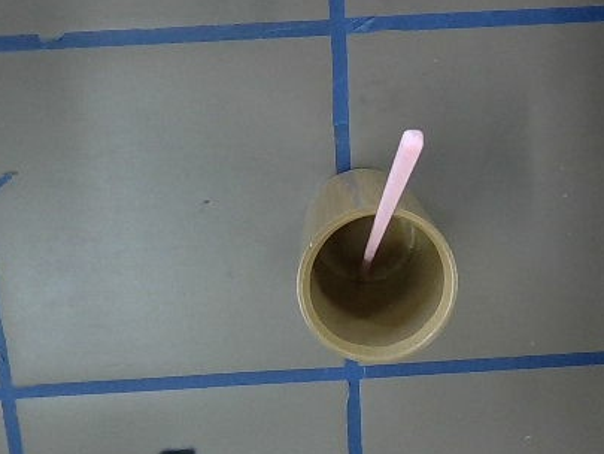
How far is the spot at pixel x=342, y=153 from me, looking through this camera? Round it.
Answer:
46 cm
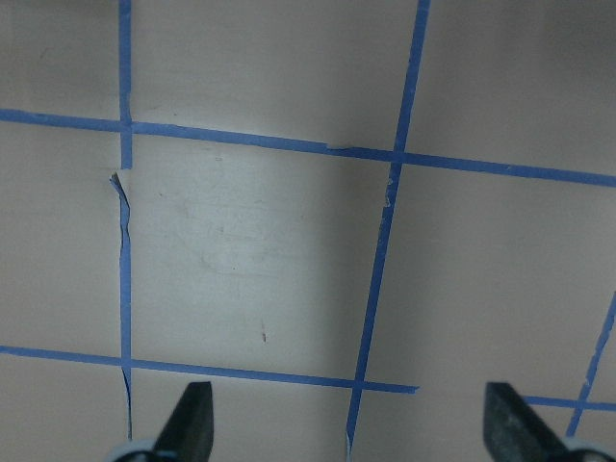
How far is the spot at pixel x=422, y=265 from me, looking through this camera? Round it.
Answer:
43 cm
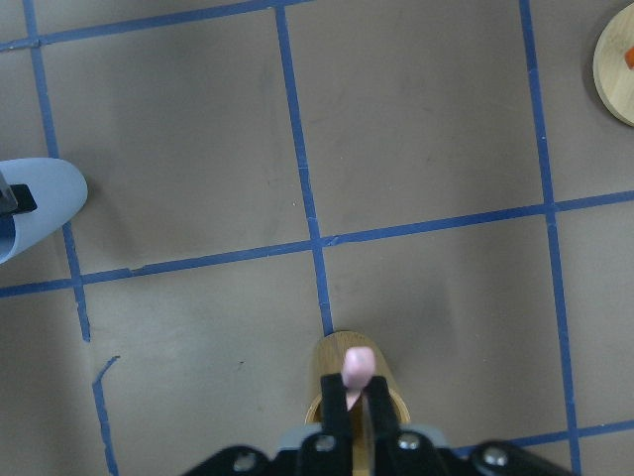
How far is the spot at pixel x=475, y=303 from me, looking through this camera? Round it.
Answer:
47 cm
